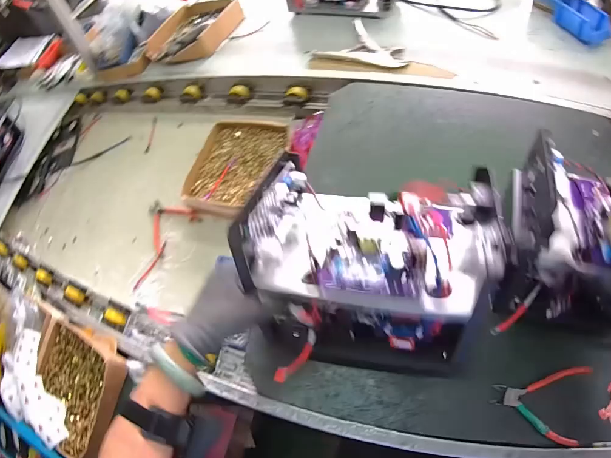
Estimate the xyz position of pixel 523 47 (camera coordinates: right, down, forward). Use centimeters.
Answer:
(49.3, -41.8, 67.1)

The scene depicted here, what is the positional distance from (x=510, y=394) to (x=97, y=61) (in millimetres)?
1277

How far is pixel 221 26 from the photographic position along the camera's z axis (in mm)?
853

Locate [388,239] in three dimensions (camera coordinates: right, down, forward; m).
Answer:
(0.088, 0.012, 0.388)

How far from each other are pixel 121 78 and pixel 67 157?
300mm

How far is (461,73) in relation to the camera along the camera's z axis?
2.167ft

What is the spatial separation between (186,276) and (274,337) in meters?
0.32

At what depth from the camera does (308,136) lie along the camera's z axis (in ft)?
2.39

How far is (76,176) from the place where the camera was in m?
0.93

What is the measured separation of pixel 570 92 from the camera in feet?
1.89

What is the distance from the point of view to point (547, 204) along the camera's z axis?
11.26 inches

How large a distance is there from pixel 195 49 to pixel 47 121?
2.009 feet

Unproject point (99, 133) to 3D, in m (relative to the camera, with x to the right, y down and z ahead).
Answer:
(-0.627, -0.274, 0.969)

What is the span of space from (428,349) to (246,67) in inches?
28.72

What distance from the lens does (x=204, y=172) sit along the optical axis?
29.89 inches

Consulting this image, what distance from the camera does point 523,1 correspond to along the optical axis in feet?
2.51

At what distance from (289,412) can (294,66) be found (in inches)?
27.30

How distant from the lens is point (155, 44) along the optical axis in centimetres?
91.8
